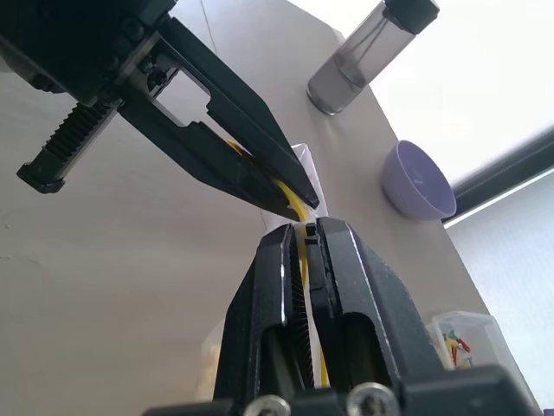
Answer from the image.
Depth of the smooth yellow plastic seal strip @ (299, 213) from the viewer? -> 4.8in
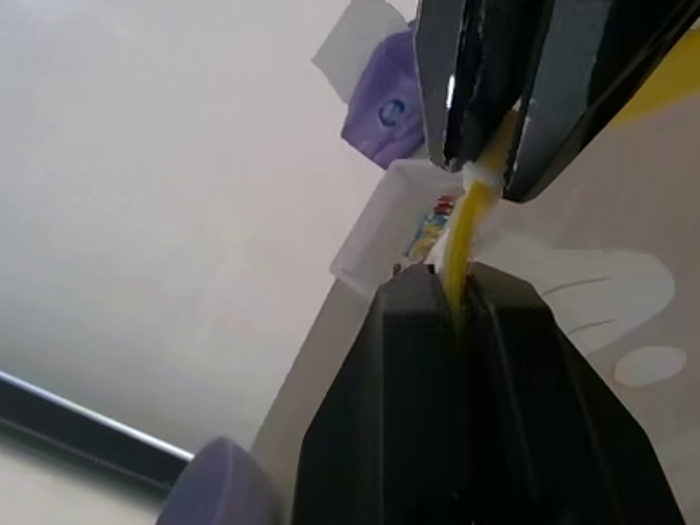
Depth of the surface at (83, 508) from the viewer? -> 31.8in
